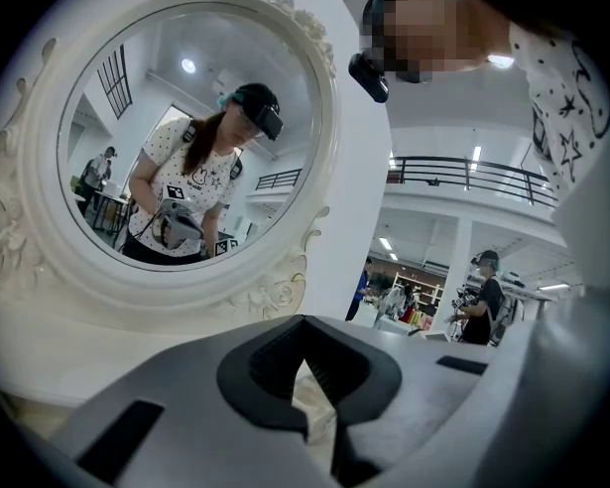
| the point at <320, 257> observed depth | 16.0 inches. |
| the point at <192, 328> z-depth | 7.5 inches. |
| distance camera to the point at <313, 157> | 12.4 inches. |
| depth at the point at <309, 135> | 12.2 inches. |
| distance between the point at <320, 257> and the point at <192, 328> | 12.9 inches. |
